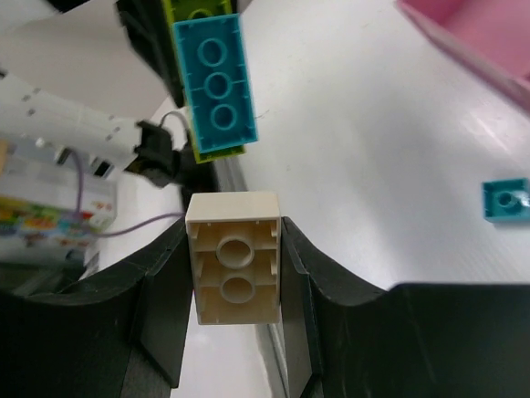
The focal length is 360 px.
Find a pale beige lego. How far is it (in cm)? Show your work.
Position in the image: (232, 226)
Opposite edges: (233, 193), (233, 323)
Size in the image = 323 - 193 = 130 px
Real size ~ 4.8 cm
Distance from the camera = focal length * real size / size in the image = 360 * 4.8 / 130 = 13.3 cm
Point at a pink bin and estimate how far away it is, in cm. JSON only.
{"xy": [472, 5], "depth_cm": 36.5}
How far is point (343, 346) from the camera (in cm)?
5.1
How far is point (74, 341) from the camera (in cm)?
5.2
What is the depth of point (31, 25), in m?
0.662
